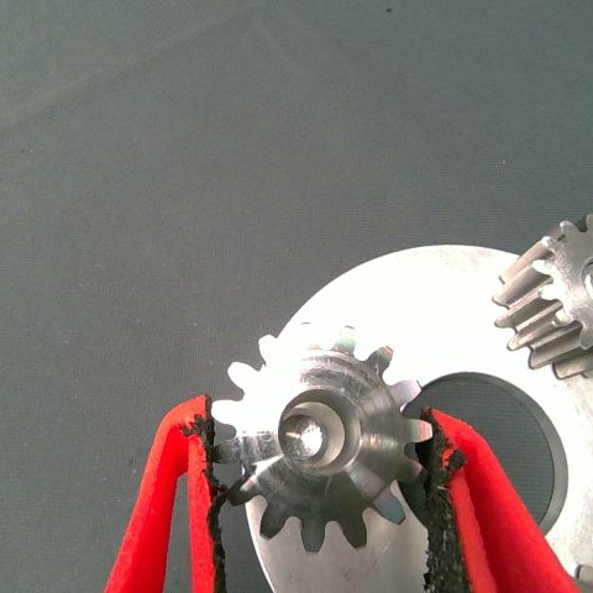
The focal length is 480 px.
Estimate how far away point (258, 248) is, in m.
0.16
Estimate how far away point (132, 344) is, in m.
0.15
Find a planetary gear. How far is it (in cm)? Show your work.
Location: (323, 437)
Endpoints: (218, 448), (428, 424)
Apparent span = √((428 − 218)² + (448 − 424)²) = 211 px
Actual span ≈ 4.0 cm
Distance from the camera = focal length × actual span ÷ apparent span = 480 × 4.0 ÷ 211 = 9.1 cm
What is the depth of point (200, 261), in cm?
16.2
